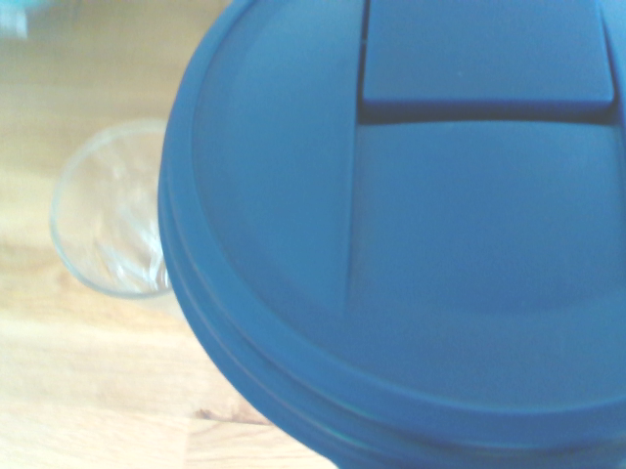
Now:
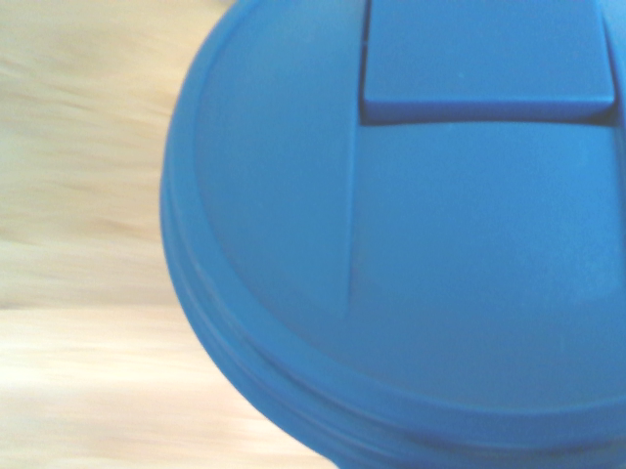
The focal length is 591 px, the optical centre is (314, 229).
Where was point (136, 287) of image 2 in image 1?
out of view
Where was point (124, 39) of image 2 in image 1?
out of view
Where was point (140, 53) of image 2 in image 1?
out of view
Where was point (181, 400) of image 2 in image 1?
out of view
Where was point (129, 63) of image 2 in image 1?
out of view
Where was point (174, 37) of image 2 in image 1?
out of view
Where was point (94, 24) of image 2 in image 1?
out of view
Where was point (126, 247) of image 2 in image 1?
out of view
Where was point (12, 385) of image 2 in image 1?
out of view
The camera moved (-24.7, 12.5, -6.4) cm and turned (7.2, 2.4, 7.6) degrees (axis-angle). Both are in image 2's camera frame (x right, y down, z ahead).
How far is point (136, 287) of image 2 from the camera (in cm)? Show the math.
Same point in image 1: out of view, so can't triangulate
Depth: about 42.2 cm
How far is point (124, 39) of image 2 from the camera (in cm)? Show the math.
Same point in image 1: out of view, so can't triangulate
Depth: about 50.9 cm
